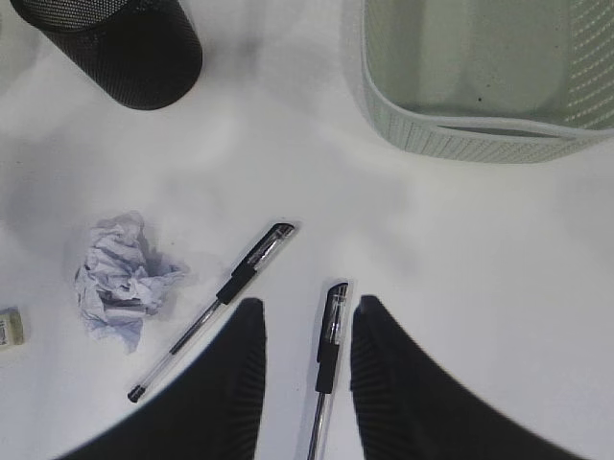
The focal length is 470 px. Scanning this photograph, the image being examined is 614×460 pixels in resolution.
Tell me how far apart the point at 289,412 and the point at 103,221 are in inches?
7.16

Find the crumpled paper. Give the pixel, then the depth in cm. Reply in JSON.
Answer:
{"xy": [120, 273], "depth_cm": 29.0}

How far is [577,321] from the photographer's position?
0.959ft

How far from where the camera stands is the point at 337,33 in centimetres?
34.8

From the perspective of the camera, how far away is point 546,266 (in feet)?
0.99

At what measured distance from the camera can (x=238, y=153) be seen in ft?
1.10

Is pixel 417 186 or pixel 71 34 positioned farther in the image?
pixel 417 186

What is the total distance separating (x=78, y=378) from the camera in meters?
0.31

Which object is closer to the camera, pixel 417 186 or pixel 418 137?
pixel 418 137

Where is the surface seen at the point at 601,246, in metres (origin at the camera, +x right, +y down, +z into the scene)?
(0.185, 0.022, 0.301)

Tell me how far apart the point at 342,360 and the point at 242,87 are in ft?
0.67

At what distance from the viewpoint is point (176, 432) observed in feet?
0.21

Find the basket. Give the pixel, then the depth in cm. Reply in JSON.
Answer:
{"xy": [480, 134], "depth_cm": 24.4}

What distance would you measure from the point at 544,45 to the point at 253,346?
1.072 ft

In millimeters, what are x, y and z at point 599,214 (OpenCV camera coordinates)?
(186, 1, 305)

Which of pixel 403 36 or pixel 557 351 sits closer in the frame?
pixel 557 351

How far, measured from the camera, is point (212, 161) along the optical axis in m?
0.34

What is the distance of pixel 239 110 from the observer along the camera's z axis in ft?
1.12

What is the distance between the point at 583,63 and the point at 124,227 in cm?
31.6
